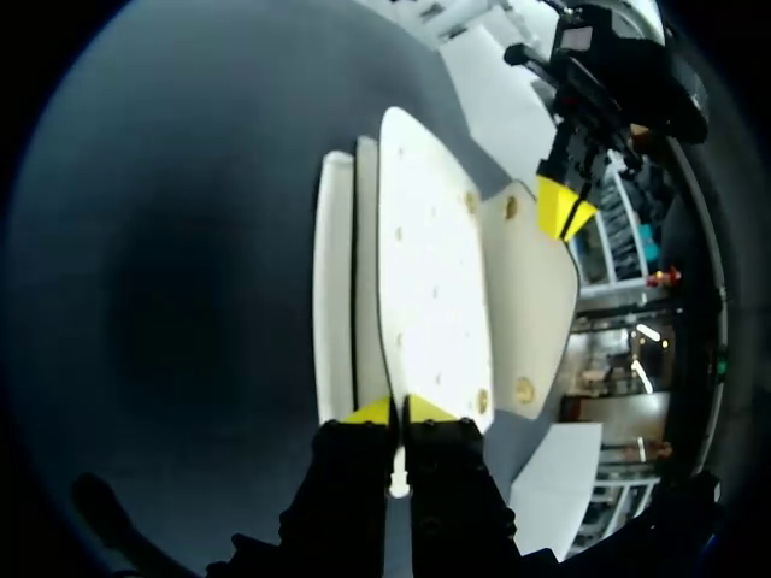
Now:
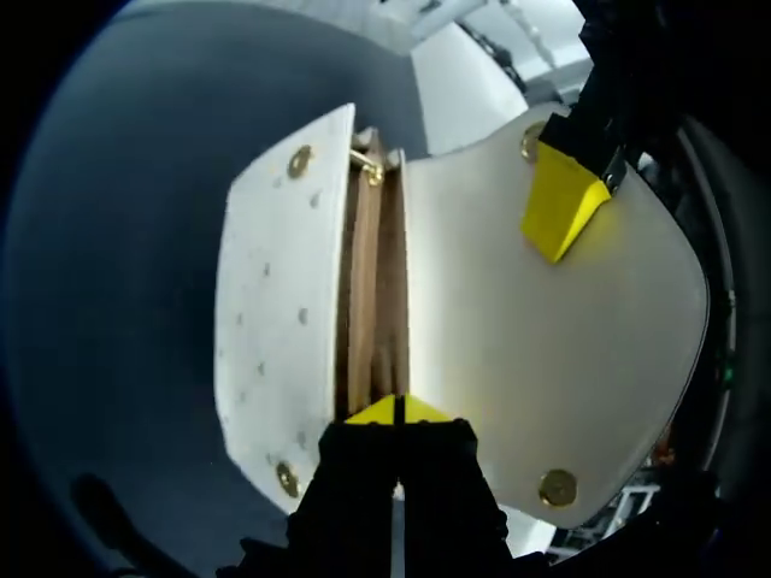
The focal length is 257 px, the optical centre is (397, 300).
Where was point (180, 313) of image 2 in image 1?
[256, 242]
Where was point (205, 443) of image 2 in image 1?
[279, 435]
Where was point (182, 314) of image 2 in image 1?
[260, 244]
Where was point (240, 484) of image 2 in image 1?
hidden
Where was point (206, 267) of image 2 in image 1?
[295, 192]
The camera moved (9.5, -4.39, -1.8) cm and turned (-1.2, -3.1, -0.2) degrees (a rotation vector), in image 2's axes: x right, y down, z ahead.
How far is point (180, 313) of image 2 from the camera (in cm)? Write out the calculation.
In image 1: (256, 242)
Lens distortion: too large to triangulate
Depth by eye ≈ 14.2 cm
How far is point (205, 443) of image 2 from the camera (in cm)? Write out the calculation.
In image 1: (279, 435)
Lens distortion: too large to triangulate
Depth by eye ≈ 13.6 cm
